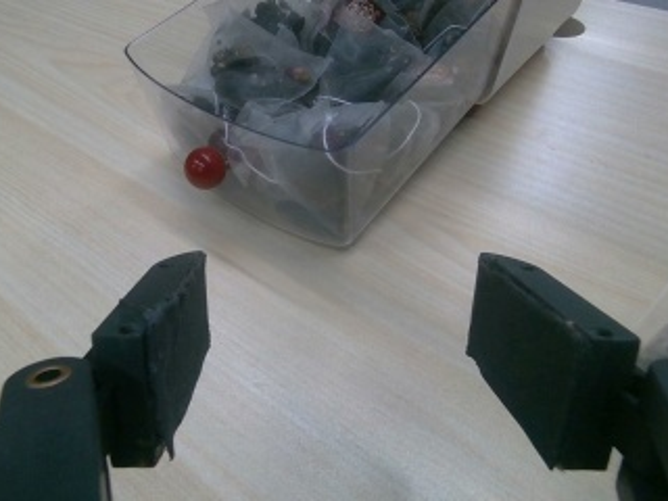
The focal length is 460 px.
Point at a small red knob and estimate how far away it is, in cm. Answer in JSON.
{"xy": [205, 165], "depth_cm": 18.4}
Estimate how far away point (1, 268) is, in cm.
19.5
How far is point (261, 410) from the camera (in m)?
0.154
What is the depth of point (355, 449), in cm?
14.6
